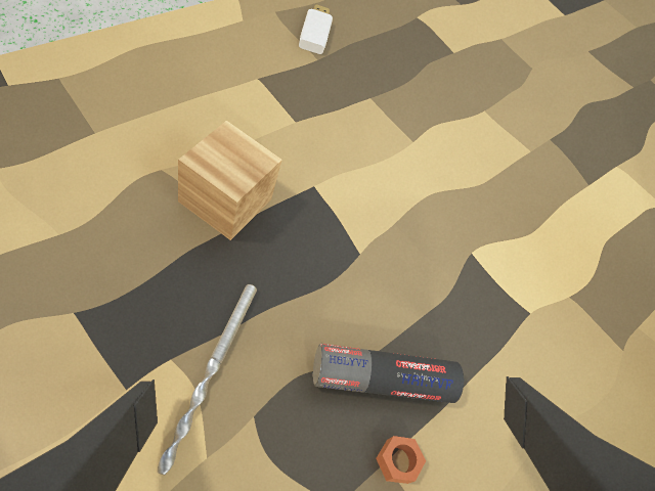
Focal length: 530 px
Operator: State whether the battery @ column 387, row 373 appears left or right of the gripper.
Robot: right
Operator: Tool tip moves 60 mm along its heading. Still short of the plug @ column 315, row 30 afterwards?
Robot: yes
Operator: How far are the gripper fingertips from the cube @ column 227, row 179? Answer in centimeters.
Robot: about 8.2 cm
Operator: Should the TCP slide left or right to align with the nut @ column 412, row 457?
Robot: right
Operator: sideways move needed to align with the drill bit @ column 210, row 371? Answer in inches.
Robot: 1.5 in to the left
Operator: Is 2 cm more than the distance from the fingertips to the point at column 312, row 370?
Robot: no
